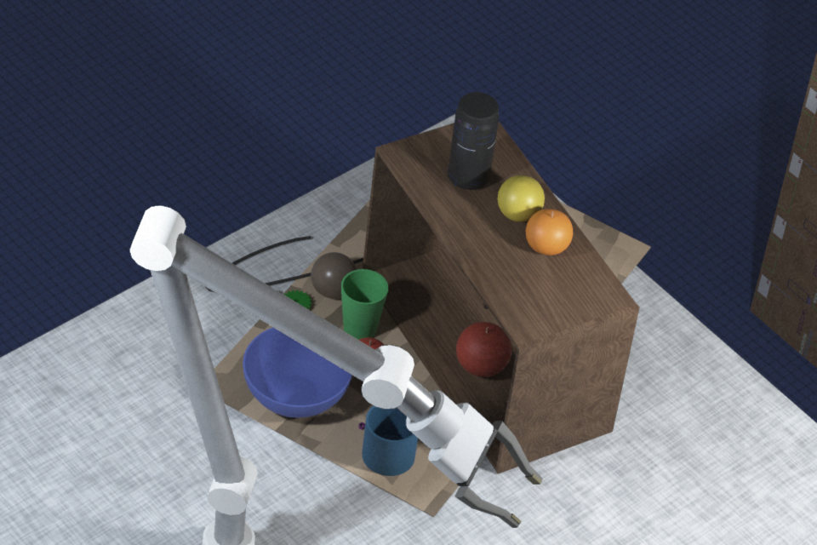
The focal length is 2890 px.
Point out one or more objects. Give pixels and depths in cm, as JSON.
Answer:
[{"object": "jar", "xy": [473, 140], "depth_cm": 407.6}, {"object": "bowl", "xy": [291, 375], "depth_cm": 424.1}]

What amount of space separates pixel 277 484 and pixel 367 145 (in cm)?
184.3

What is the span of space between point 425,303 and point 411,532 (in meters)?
0.43

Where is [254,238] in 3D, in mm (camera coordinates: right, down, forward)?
(-237, -52, 4431)

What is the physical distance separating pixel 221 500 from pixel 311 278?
54.5 centimetres

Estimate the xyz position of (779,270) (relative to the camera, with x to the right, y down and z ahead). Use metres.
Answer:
(0.708, -0.004, 5.504)

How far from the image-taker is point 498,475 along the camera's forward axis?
415.5cm

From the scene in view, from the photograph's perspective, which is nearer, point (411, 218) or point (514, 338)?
point (514, 338)

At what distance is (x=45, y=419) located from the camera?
4.15 m

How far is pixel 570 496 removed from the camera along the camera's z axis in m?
4.14

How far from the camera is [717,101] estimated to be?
19.818 feet

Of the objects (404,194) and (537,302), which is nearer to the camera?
(537,302)

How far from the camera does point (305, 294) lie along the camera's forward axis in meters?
4.34

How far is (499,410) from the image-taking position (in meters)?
4.23

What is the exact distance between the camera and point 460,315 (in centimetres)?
434.9

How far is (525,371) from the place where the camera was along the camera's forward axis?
4.00 metres

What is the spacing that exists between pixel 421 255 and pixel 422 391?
76.5cm
